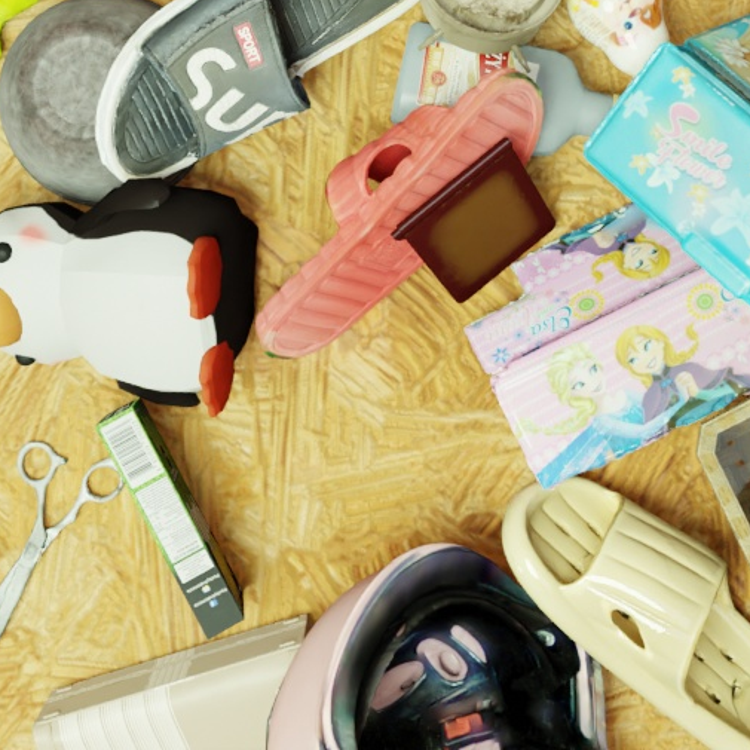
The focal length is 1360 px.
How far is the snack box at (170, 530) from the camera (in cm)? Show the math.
Edges: (116, 410), (231, 627)
Physical size ≈ 15.6 cm
Apparent size = √((231 - 116)² + (627 - 410)²) = 246 px
Depth = focal length × physical size / apparent size = 1360 × 15.6 / 246 = 86.2 cm
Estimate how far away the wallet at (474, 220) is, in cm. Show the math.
Edges: (396, 240), (513, 143)
Physical size ≈ 9.7 cm
Apparent size = √((513 - 396)² + (240 - 143)²) = 152 px
Depth = focal length × physical size / apparent size = 1360 × 9.7 / 152 = 86.8 cm
